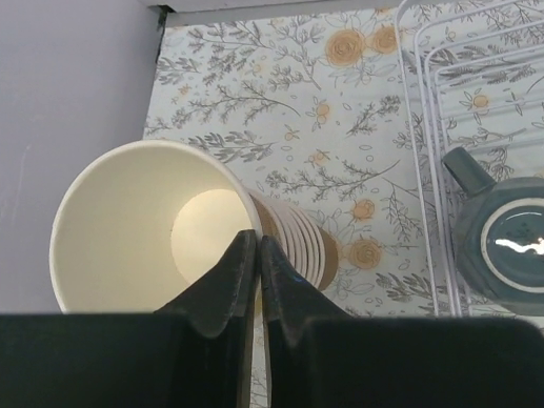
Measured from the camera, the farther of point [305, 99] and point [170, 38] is point [170, 38].
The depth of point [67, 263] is 17.0 centimeters.
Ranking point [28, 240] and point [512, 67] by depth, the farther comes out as point [28, 240].
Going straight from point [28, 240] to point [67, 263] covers 31.1 centimeters.
